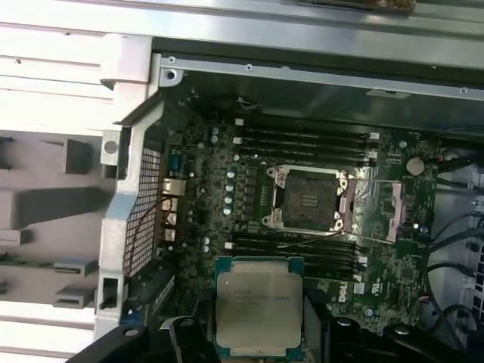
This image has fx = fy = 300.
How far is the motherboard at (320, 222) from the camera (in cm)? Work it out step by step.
Actual size ≈ 30.1 cm
Endpoints: (163, 208), (429, 233)
Size in the image = √((429 − 163)² + (233 − 208)²) = 267 px
Distance from the camera = focal length × actual size ÷ size in the image = 300 × 30.1 ÷ 267 = 33.8 cm
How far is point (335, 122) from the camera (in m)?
0.340
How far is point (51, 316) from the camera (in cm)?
36.7
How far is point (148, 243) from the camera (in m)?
0.295
